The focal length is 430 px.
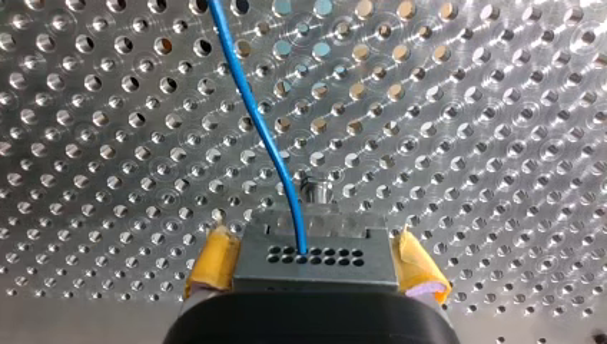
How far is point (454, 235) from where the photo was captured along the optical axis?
0.889ft

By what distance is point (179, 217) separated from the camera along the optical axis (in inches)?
10.61

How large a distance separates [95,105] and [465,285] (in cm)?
25.4

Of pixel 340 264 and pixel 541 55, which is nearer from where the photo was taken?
pixel 340 264

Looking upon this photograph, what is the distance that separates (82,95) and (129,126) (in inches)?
1.11

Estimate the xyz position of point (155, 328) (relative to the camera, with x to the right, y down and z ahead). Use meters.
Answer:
(-0.110, 0.106, 0.317)

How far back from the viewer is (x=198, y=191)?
0.853ft

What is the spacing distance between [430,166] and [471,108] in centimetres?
3.9

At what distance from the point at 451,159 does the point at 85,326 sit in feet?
0.921

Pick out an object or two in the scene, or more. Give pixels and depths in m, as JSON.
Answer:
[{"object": "connector", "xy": [319, 261], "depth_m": 0.110}]

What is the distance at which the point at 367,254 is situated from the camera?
0.371 ft

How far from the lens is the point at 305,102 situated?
0.761 feet

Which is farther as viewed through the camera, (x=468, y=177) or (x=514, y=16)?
(x=468, y=177)

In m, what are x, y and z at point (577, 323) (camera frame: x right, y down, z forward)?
(0.191, 0.098, 0.304)

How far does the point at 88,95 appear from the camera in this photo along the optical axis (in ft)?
0.764

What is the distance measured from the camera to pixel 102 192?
26.3cm

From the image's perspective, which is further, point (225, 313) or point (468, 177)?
point (468, 177)

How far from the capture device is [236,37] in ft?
0.710
